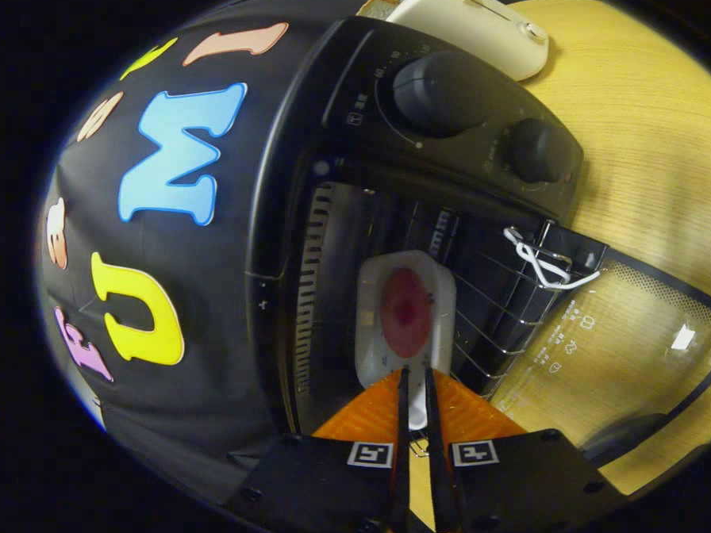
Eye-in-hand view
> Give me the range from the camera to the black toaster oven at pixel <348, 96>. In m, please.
0.067
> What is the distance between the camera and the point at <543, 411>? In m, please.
0.115
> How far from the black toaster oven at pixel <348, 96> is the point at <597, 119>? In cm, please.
20.4
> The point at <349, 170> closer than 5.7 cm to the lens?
no
